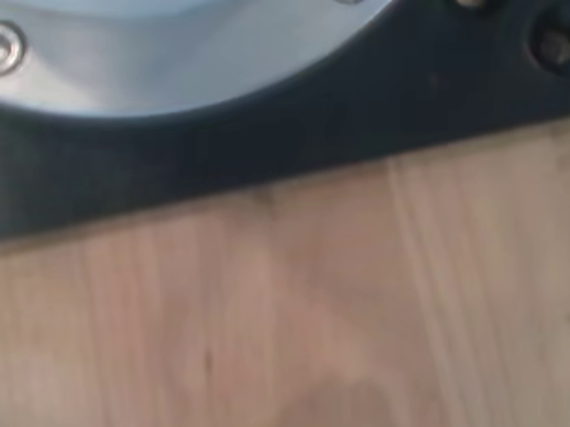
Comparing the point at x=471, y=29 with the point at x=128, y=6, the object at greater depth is the point at x=471, y=29.
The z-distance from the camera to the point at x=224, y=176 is 17.7 cm.
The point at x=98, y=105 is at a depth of 16.3 cm.
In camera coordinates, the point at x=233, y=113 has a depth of 17.1 cm.
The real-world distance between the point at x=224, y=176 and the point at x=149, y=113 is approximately 1.9 cm.
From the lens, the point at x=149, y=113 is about 16.4 cm away.
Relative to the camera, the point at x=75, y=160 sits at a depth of 17.2 cm.
